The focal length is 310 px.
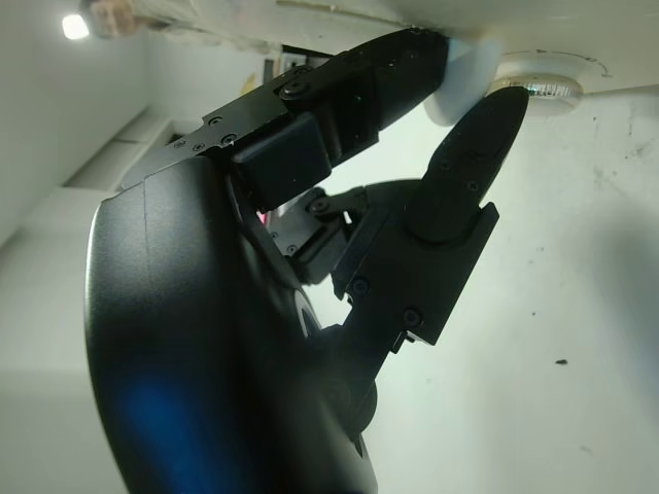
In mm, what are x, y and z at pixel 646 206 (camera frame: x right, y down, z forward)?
(94, -10, 86)

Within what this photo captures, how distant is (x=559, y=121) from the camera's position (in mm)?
112

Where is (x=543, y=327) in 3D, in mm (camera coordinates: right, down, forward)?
(85, 34, 117)

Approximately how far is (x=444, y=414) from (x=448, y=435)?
0.036ft

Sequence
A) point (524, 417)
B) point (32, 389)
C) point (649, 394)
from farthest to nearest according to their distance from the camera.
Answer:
point (32, 389) → point (524, 417) → point (649, 394)

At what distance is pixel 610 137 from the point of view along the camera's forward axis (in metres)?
0.096

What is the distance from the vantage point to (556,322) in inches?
4.40

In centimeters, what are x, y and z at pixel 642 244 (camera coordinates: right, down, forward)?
(9.4, 0.2, 8.7)

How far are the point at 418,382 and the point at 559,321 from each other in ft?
0.354

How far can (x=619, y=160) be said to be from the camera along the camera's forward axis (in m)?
0.093

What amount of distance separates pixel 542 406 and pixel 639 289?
58 millimetres

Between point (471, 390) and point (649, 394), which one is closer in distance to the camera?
point (649, 394)

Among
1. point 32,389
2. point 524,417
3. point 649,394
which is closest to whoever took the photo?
point 649,394

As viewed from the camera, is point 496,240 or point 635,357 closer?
point 635,357

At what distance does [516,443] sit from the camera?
5.00 inches

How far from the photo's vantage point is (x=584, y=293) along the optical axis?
0.103 meters

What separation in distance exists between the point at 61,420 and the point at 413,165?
129.3 centimetres

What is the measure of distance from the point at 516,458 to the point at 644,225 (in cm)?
10.4

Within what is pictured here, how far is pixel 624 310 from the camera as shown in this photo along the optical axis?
0.091 meters

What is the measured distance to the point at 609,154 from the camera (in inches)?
3.77

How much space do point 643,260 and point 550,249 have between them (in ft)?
0.096

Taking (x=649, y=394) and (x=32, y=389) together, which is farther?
(x=32, y=389)

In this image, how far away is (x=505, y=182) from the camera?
13.6 cm
